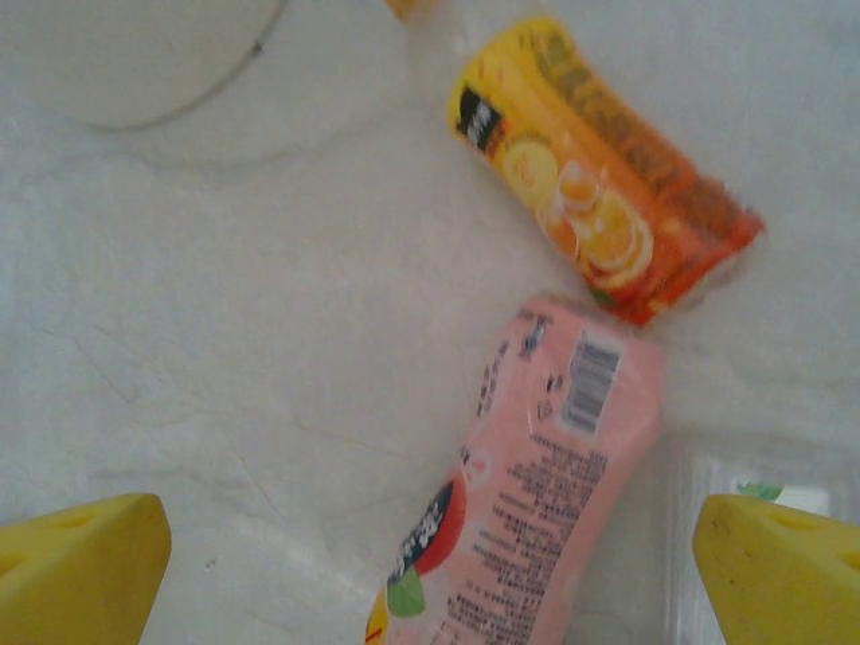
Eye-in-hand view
For the TCP to aim directly at the yellow-orange bottle at pixel <604, 175>, the required in-plane correction is 63 millimeters to the right and 37 millimeters up.
To grasp the pink bottle at pixel <551, 484>, the jaws have to slide right.
